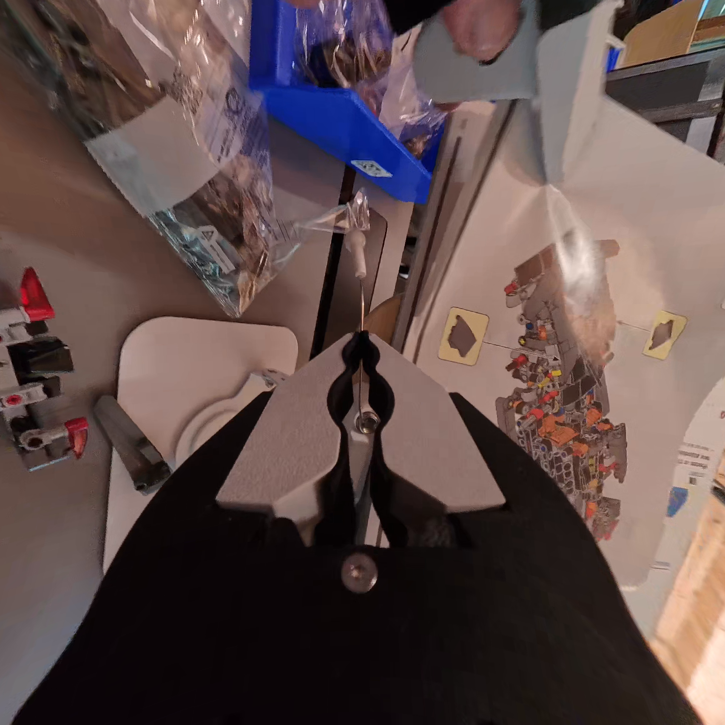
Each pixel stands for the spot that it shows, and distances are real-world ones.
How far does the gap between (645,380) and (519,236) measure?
0.113m

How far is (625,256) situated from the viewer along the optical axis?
14.9 cm

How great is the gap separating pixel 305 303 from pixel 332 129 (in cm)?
16.1

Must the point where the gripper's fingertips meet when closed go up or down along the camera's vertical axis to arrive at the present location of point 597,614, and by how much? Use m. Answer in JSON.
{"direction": "down", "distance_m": 0.055}

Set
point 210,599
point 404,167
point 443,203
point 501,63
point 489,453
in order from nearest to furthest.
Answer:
point 210,599, point 489,453, point 501,63, point 443,203, point 404,167

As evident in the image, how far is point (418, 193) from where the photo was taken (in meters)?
0.370

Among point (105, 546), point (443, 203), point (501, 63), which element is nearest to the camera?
point (501, 63)

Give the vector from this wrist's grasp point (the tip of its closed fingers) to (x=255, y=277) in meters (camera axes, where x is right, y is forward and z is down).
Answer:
(-0.092, 0.108, -0.058)

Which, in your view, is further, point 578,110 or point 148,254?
point 148,254

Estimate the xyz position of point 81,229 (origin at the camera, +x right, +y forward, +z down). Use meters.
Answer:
(-0.162, 0.176, -0.077)

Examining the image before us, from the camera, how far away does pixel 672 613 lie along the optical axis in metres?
4.186

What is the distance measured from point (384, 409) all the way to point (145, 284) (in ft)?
0.666

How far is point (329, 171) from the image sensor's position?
318 millimetres

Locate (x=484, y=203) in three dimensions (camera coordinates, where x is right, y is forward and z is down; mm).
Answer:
(52, 129, -67)

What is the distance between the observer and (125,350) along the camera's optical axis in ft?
0.682

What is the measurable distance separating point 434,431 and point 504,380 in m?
0.093

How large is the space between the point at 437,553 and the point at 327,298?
1.153 feet

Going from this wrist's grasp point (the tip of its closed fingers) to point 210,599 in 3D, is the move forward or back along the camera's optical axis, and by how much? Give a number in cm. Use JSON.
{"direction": "back", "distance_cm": 10.6}

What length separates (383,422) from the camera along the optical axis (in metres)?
0.098

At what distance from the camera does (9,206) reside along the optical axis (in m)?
0.152

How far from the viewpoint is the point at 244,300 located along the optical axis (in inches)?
10.39

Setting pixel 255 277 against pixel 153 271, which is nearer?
pixel 153 271

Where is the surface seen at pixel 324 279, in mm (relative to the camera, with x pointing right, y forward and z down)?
(-47, 371, -101)

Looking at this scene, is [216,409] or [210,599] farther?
[216,409]

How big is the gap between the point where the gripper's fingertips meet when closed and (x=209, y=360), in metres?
0.171

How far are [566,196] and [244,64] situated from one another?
0.709 feet

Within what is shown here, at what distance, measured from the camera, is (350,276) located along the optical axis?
39.9 centimetres
